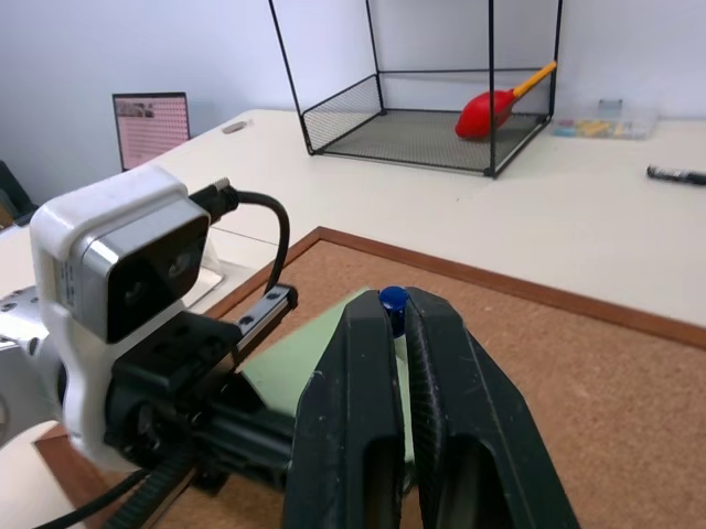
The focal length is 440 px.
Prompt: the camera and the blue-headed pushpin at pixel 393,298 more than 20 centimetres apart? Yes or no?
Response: No.

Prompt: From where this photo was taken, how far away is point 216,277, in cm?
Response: 43.0 centimetres or so.

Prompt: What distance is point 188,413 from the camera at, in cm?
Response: Around 14.6 centimetres.

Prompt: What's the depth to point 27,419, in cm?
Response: 19.2 centimetres or so.

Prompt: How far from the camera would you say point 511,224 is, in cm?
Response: Looks like 40.0 centimetres.

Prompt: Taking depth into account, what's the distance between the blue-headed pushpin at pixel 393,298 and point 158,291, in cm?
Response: It comes to 8.7 centimetres.

